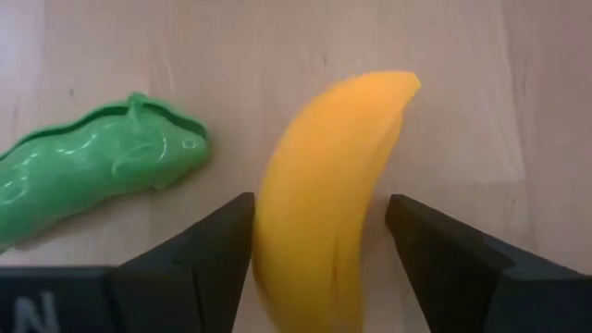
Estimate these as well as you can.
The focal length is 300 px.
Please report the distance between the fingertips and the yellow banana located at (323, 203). About 2.4 centimeters.
